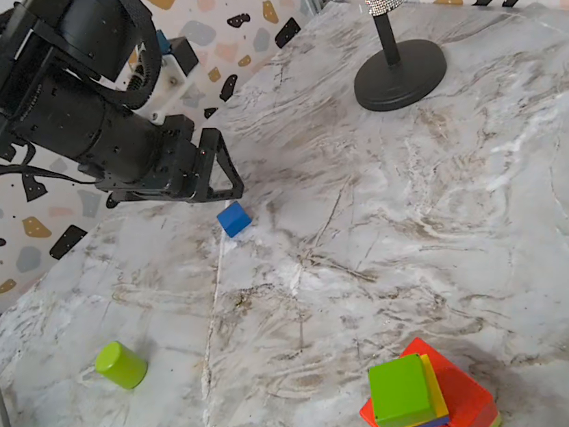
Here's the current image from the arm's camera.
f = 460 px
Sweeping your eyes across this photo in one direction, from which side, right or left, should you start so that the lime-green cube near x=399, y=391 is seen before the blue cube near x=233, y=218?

Right

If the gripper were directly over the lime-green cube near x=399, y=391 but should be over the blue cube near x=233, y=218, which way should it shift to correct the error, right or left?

Left

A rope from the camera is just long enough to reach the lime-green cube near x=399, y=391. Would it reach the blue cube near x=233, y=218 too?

No

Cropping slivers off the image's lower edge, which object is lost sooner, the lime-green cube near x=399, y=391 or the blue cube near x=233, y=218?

The lime-green cube

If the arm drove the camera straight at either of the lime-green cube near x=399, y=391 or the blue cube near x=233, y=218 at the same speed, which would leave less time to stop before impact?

The lime-green cube

